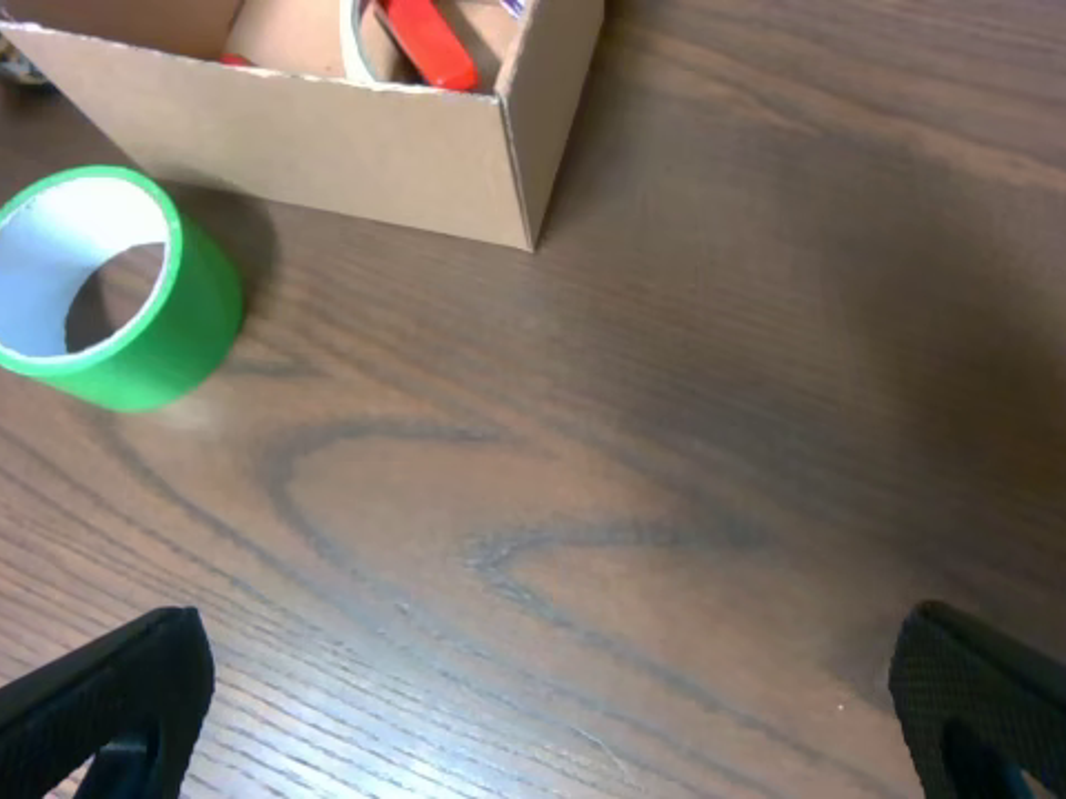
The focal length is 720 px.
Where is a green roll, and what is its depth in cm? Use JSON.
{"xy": [96, 211], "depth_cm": 30.3}
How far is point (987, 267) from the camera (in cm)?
29.6
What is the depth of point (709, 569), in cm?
26.9
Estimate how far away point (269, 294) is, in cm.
31.7
